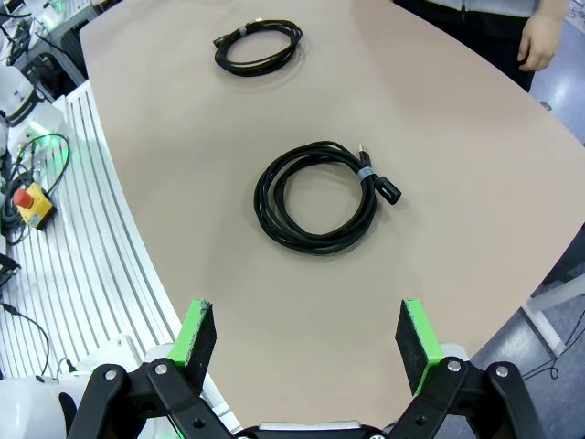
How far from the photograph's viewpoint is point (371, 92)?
1.426 feet

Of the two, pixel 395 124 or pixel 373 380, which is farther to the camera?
pixel 395 124

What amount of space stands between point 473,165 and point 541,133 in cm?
14.9

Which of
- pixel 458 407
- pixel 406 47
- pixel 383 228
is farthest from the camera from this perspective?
pixel 406 47

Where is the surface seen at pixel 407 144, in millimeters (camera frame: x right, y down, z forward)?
(143, -103, 392)

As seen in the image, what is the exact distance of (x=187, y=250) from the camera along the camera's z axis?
1.241 feet

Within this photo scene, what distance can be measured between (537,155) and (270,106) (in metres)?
0.387

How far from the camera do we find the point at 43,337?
0.516 m

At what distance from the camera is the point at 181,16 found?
0.620 meters

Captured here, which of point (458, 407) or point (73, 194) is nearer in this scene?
point (458, 407)

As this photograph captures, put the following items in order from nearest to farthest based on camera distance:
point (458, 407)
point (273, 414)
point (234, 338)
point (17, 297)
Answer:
point (458, 407) < point (273, 414) < point (234, 338) < point (17, 297)

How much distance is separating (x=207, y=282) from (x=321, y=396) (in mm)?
174

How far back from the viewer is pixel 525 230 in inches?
12.84

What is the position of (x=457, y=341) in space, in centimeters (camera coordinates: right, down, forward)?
(16.6, 11.7, 29.4)

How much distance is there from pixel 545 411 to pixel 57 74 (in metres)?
3.430

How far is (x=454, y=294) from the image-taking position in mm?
314

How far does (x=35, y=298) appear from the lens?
0.558 m

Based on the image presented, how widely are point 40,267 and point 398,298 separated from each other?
0.729m

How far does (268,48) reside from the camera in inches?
20.04

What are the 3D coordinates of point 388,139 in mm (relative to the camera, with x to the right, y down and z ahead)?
(120, -111, 399)

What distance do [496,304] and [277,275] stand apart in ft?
0.794

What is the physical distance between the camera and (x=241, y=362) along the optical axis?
1.044 ft

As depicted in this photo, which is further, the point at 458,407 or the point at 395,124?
the point at 395,124
